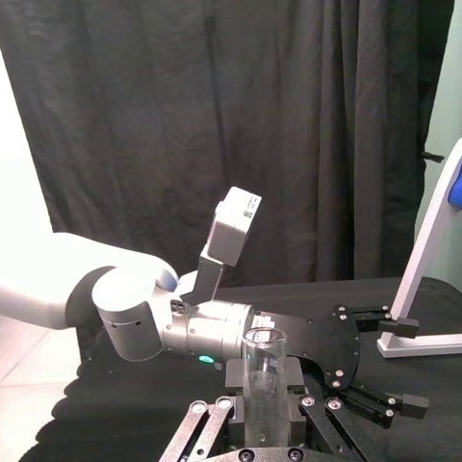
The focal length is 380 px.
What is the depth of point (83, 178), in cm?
124.8
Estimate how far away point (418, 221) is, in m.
1.237
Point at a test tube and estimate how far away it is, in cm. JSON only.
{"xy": [263, 346], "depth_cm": 14.6}
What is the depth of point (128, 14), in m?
1.072
